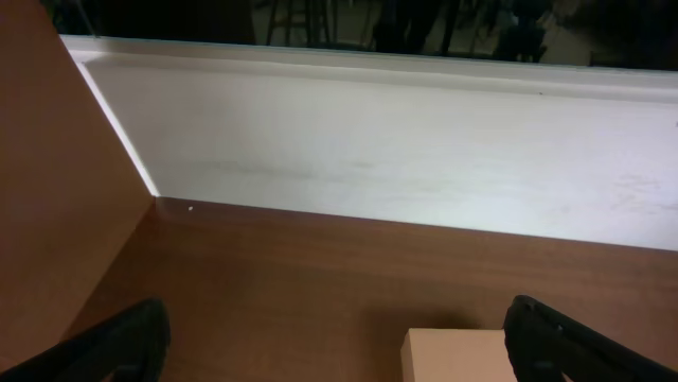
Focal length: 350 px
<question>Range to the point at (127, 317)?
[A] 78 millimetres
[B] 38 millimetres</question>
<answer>[A]</answer>
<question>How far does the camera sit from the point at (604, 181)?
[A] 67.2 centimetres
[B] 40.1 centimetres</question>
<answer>[A]</answer>
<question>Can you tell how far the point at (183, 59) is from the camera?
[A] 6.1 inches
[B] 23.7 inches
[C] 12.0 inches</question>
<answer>[B]</answer>
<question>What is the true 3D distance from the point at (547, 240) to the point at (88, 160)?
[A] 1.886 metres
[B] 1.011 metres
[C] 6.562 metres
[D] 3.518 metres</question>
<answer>[B]</answer>
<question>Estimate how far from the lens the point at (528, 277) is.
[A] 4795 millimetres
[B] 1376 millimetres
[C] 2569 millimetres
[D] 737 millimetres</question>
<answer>[D]</answer>
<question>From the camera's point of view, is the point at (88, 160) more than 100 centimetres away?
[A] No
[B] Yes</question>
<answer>[A]</answer>
